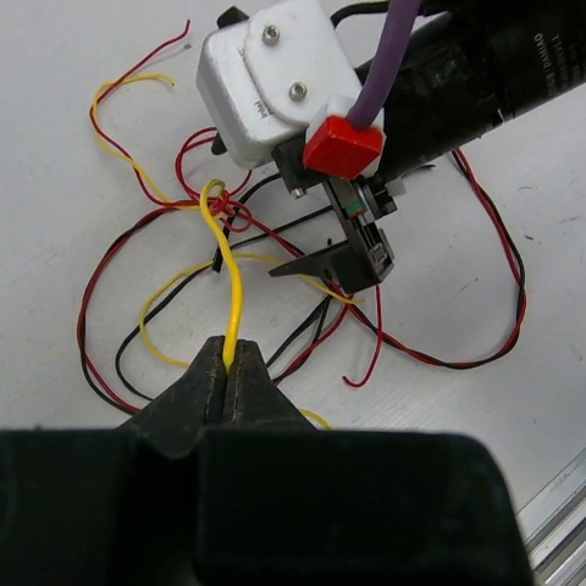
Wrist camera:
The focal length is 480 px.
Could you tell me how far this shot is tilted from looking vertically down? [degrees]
13
